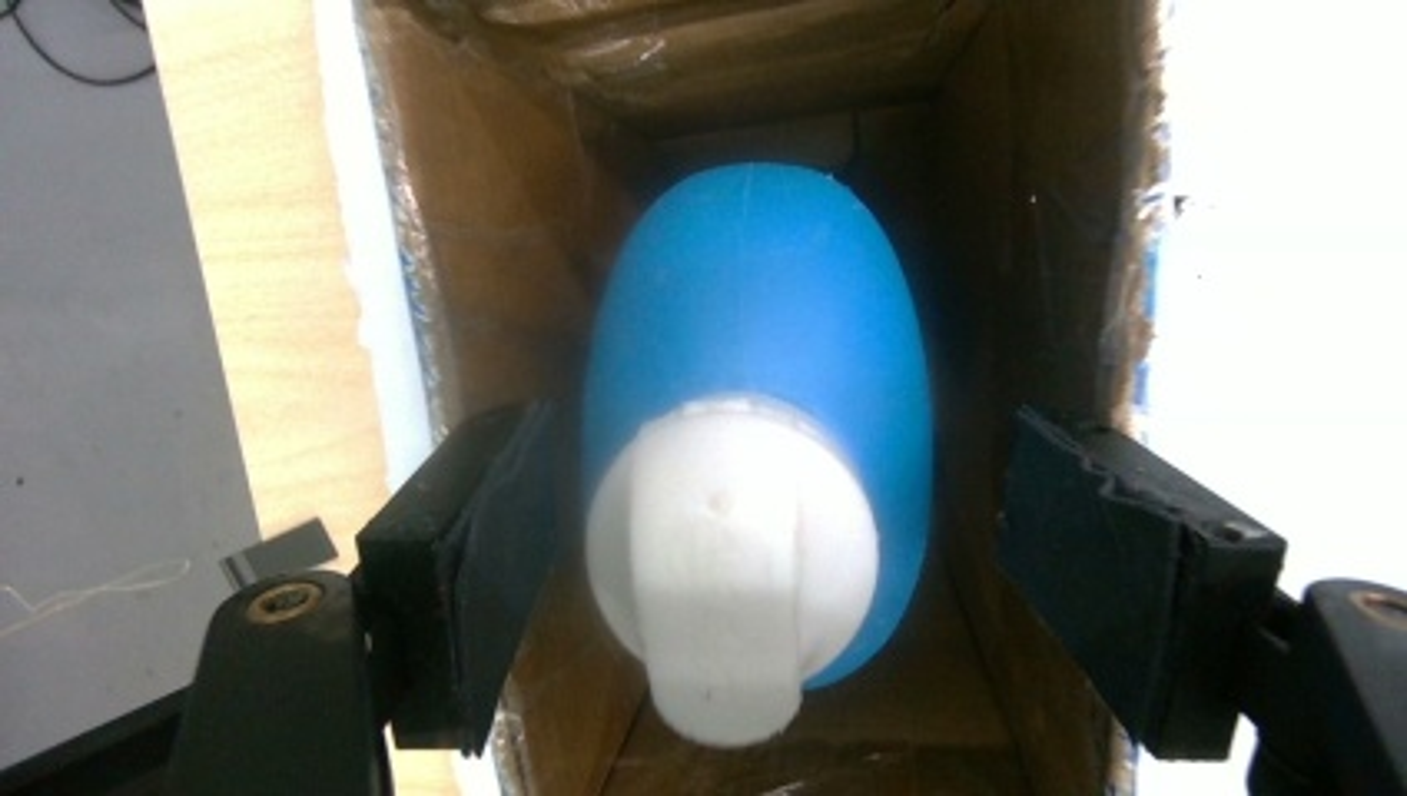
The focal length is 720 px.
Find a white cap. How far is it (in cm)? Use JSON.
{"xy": [731, 562], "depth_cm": 7.0}
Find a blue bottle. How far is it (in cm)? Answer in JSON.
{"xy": [764, 313], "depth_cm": 7.7}
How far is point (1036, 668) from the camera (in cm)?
13.3
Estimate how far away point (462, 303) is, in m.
0.116
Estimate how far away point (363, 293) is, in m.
0.295
